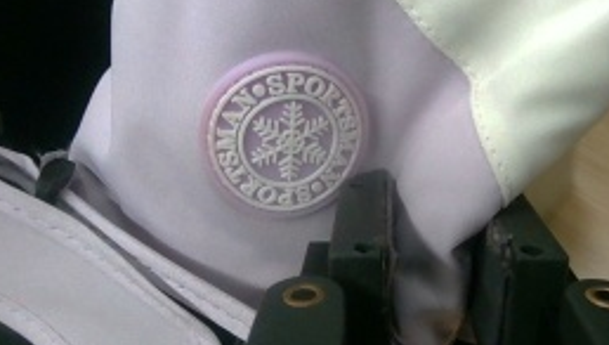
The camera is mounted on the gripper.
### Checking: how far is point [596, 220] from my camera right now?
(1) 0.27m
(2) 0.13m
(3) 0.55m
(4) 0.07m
1

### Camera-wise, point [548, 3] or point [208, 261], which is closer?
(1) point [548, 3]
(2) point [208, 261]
1

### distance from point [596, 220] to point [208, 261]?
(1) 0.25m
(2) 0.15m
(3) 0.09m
1

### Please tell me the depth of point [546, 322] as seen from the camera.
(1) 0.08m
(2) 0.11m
1

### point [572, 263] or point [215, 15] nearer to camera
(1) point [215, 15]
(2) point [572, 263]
1

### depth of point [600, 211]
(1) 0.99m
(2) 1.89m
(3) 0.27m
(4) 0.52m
3

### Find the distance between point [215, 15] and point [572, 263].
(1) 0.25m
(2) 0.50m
1

